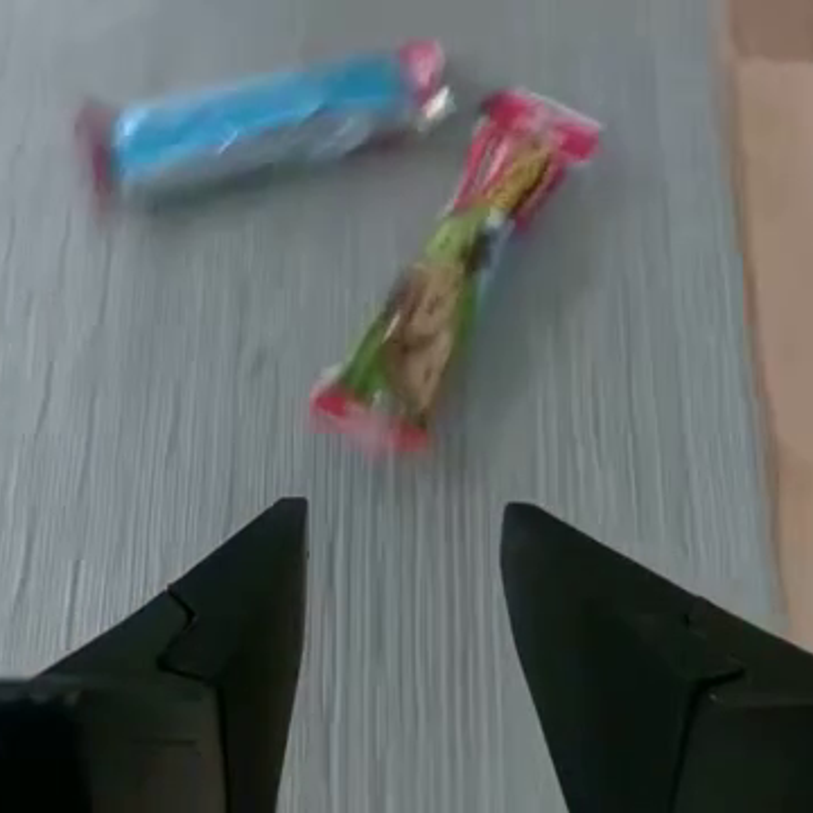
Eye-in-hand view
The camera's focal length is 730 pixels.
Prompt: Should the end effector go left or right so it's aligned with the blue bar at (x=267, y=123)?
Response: Left.

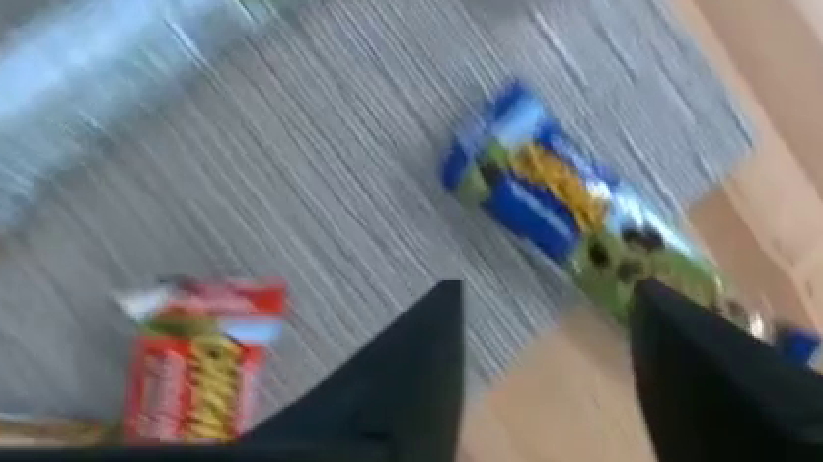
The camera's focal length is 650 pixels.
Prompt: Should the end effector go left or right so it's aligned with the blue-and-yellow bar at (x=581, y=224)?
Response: Right.

